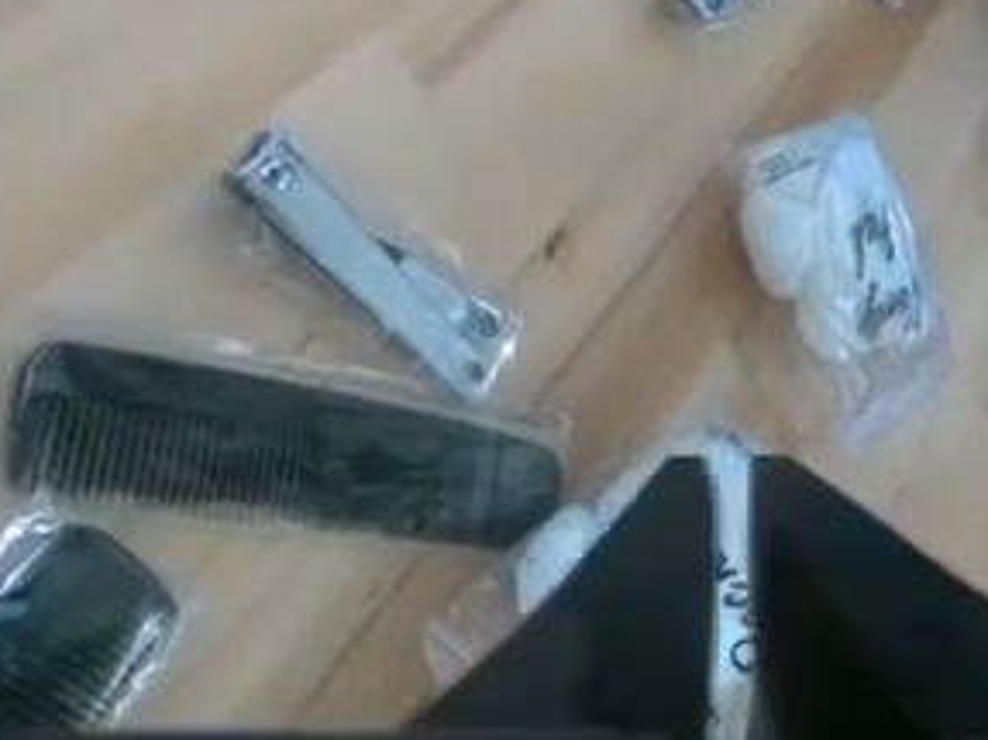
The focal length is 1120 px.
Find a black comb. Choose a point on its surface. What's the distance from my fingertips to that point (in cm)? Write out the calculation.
Where the fingertips would meet: pixel (747, 502), depth ~ 11.0 cm
Black comb: pixel (149, 431), depth ~ 22.4 cm
Ahead = object depth - fingertip depth = 22.4 - 11.0 = 11.4 cm
Right of the fingertips ~ -11.0 cm
Down from the fingertips ~ 0.6 cm
Straight-line distance = sqrt(ahead**2 + right**2 + down**2) = sqrt(11.4**2 + (-11.0)**2 + 0.6**2) = 15.9 cm
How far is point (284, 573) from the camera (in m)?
0.236
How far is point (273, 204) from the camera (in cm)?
24.4
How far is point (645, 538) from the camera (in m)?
0.083
